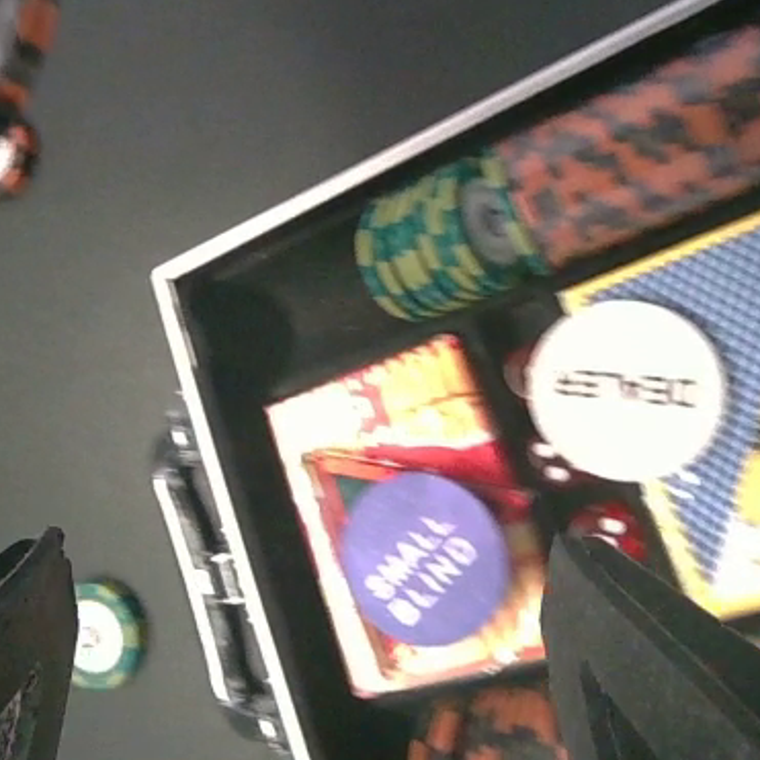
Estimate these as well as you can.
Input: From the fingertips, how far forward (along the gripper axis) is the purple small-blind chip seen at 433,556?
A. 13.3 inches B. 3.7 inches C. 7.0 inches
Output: B.
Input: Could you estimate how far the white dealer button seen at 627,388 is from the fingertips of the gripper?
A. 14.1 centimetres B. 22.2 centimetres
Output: A.
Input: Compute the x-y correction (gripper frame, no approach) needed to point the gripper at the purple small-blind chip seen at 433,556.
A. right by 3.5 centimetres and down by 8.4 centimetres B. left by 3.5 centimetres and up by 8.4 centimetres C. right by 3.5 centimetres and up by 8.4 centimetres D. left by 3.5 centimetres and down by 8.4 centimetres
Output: A.
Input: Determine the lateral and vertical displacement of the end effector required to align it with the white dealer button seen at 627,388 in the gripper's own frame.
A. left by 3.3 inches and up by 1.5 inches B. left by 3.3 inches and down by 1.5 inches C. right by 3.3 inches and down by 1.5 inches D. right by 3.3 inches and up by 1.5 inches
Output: C.
